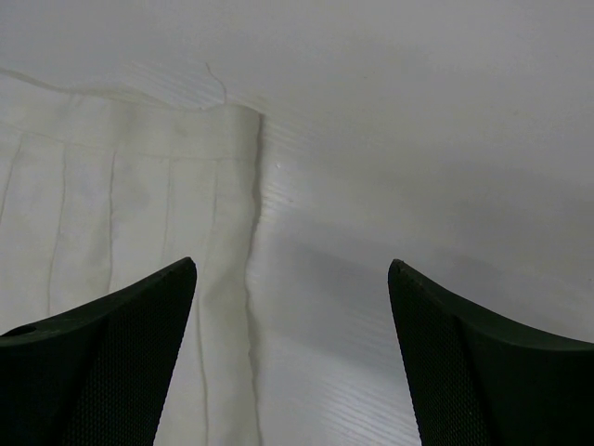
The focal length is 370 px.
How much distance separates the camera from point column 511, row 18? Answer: 8.8 inches
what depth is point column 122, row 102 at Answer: 9.6 inches
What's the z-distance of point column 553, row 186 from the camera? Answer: 9.0 inches
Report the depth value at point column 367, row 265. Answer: 9.4 inches
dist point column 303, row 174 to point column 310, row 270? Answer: 2.5 inches
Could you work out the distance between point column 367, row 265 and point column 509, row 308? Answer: 3.8 inches
